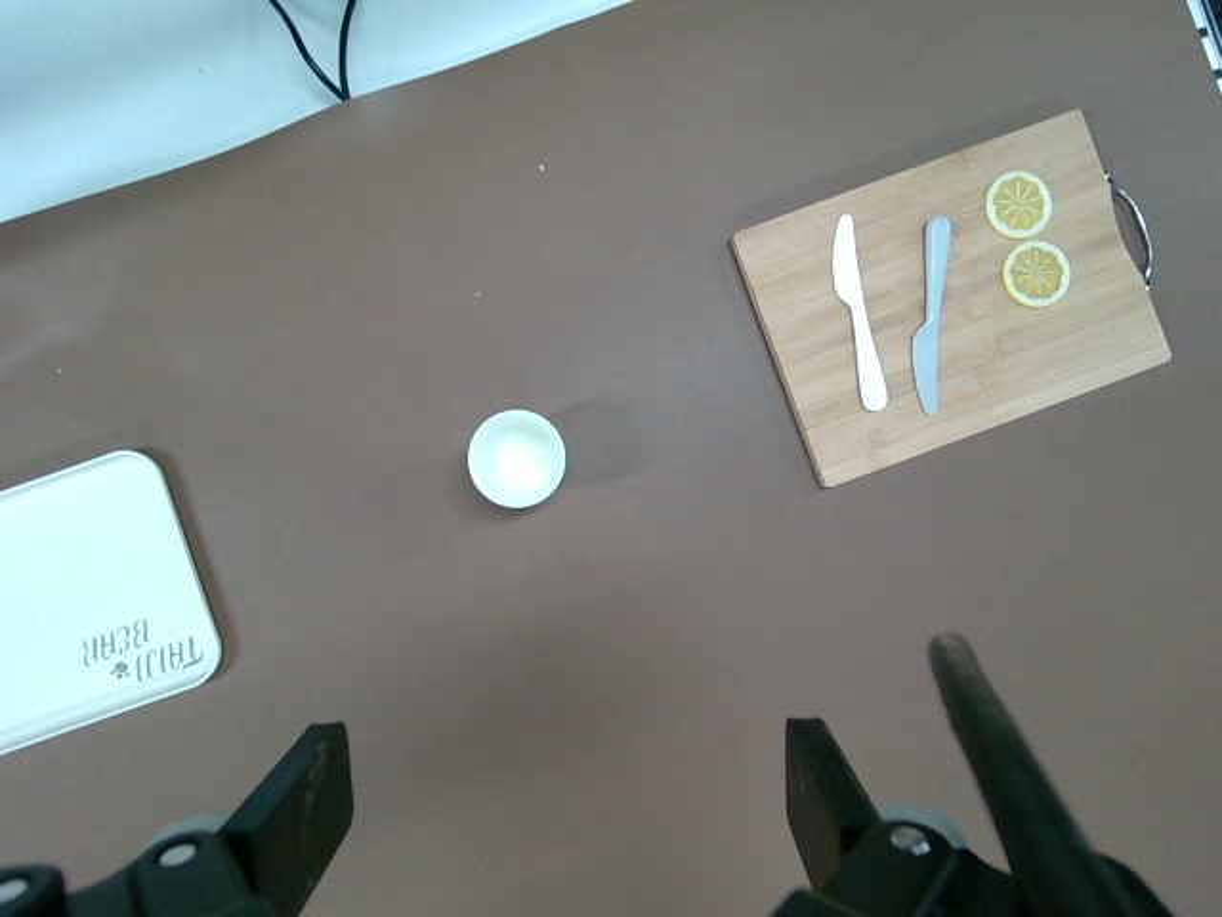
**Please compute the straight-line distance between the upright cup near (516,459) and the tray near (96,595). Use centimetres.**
41 cm.

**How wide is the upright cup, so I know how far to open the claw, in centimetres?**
8 cm.

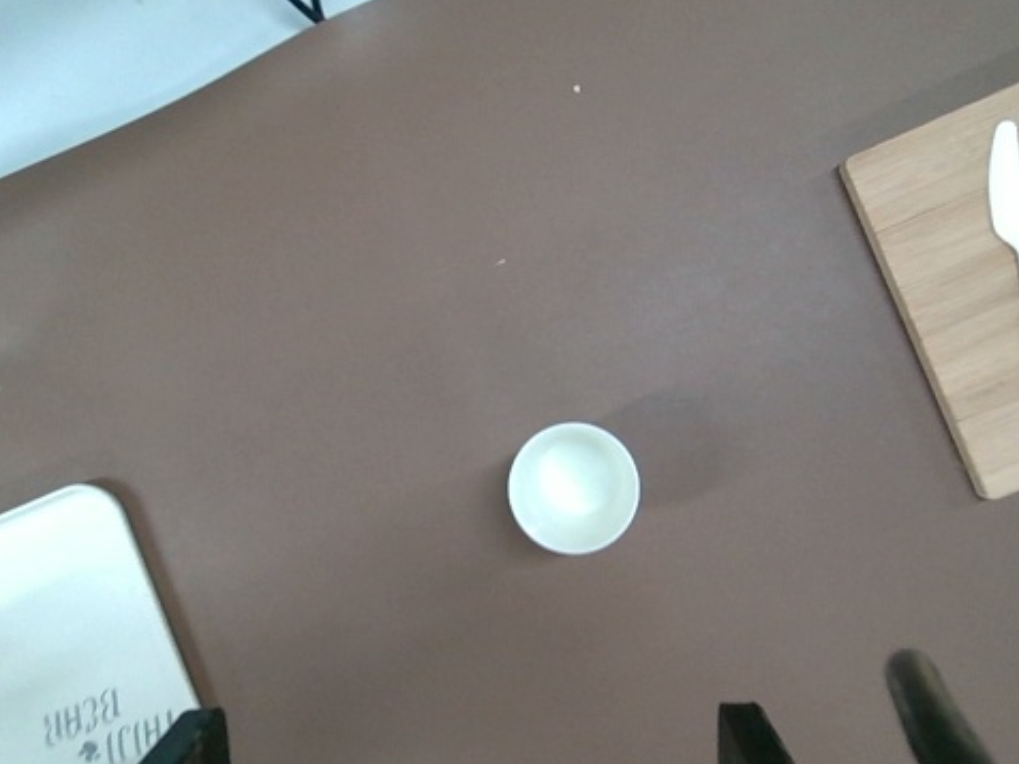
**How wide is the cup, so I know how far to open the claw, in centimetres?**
8 cm.

